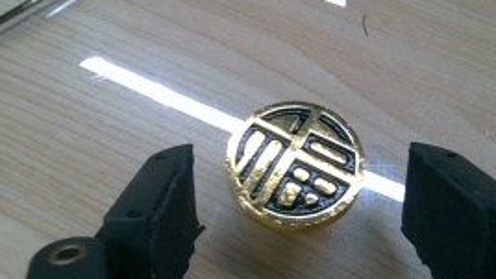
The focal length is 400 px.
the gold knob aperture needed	34 millimeters
